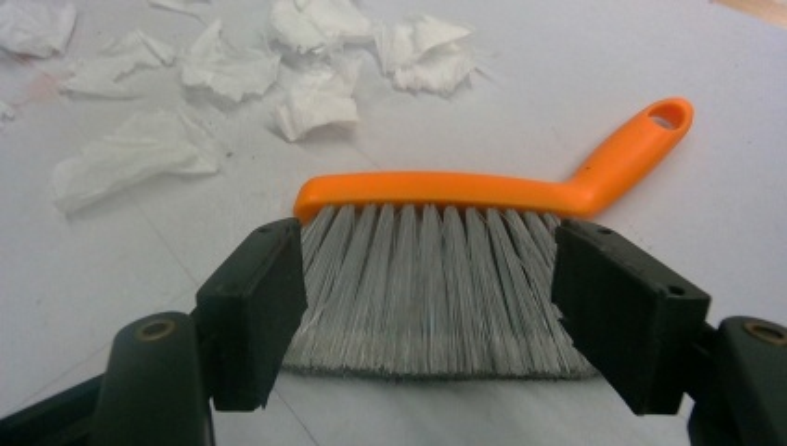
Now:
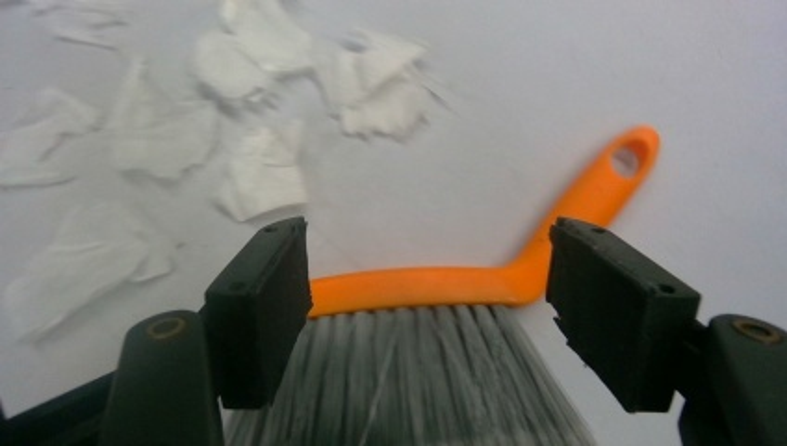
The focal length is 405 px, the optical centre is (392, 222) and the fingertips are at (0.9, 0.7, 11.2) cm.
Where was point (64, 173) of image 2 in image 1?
[133, 90]
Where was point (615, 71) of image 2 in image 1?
[643, 68]
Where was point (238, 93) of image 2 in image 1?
[303, 44]
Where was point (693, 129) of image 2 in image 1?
[722, 113]
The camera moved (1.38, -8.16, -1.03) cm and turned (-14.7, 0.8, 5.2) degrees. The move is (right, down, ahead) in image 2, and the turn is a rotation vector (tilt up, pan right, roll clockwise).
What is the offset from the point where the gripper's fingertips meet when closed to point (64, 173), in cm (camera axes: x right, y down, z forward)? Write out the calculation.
Match in image 1: (133, 90)
Lens distortion: small
Without the rotation = (133, 90) rotated by (14.7, -0.8, -5.2) degrees = (75, -11)
Disparity in y = -11 - 173 = -184 px
Pixels from centre = -11 - 222 = -233 px
Depth = (focal length * move down - pixels from centre * move ahead) / disparity = (405 * (-8.16) - (-233) * (-1.03)) / (-184) = (-3304.8 - 239.99) / (-184) = -3544.79 / (-184) = 19.3 cm
Right of the camera ≈ -15.9 cm
Down from the camera ≈ -2.3 cm
Offset = (right, down, depth) - fingertips = (-15.9, -2.3, 19.3) - (0.9, 0.7, 11.2) = (-16.8, -3.0, 8.1) cm
Is that point where the fingertips would close? no
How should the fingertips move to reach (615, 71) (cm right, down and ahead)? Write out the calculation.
Match in image 1: (643, 68)
Lens distortion: small
Without the rotation = (643, 68) rotated by (14.7, -0.8, -5.2) degrees = (651, -92)
Disparity in y = -92 - 71 = -163 px
Pixels from centre = -92 - 222 = -314 px
Depth = (focal length * move down - pixels from centre * move ahead) / disparity = (405 * (-8.16) - (-314) * (-1.03)) / (-163) = (-3304.8 - 323.42) / (-163) = -3628.22 / (-163) = 22.3 cm
Right of the camera = (x - centre x) * depth / focal length = (615 - 392) * 22.3 / 405 = 12.3 cm
Down from the camera = (y - centre y) * depth / focal length = (71 - 222) * 22.3 / 405 = -8.3 cm
Offset = (right, down, depth) - fingertips = (12.3, -8.3, 22.3) - (0.9, 0.7, 11.2) = (11.4, -9.0, 11.1) cm
Is that point where the fingertips would close? no
